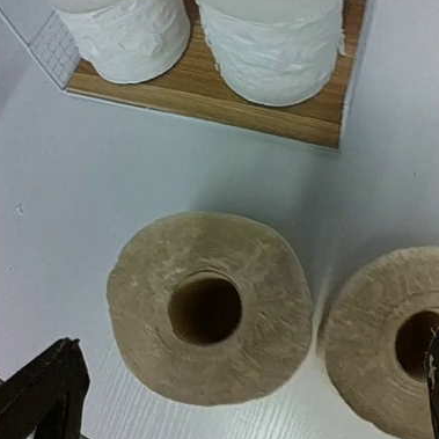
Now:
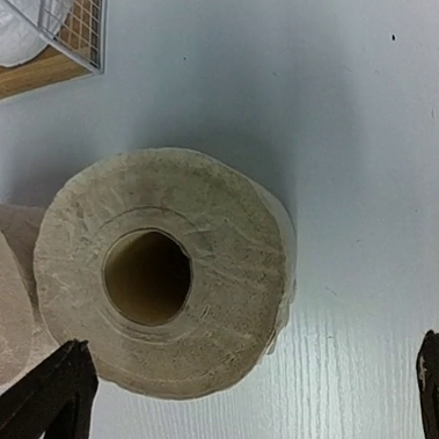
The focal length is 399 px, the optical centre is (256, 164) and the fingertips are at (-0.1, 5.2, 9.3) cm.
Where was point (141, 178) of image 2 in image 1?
out of view
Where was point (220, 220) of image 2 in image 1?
out of view
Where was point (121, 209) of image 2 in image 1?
[430, 288]
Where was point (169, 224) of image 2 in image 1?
out of view
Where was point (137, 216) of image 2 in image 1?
out of view
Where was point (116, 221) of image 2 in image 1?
[424, 296]
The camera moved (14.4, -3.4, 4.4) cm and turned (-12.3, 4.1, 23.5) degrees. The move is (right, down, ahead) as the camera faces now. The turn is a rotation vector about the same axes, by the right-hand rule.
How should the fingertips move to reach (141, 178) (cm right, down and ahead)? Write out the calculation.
Match in image 1: out of view, so can't triangulate
Depth by eye ≈ 15.7 cm
Right of the camera = (x − centre x) × depth / focal length = (141 − 256) × 15.7 / 399 = -4.5 cm
Down from the camera = (y − centre y) × depth / focal length = (178 − 164) × 15.7 / 399 = 0.6 cm
From the fingertips = (right, down, depth) − fingertips = (-4.5, 0.6, 15.7) − (-0.1, 5.2, 9.3) = (-4.4, -4.6, 6.4) cm
Between the fingers? no
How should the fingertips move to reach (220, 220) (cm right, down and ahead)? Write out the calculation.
Match in image 1: out of view, so can't triangulate
Depth by eye ≈ 15.0 cm
Right of the camera = (x − centre x) × depth / focal length = (220 − 256) × 15.0 / 399 = -1.4 cm
Down from the camera = (y − centre y) × depth / focal length = (220 − 164) × 15.0 / 399 = 2.1 cm
From the fingertips = (right, down, depth) − fingertips = (-1.4, 2.1, 15.0) − (-0.1, 5.2, 9.3) = (-1.3, -3.1, 5.7) cm
Between the fingers? no
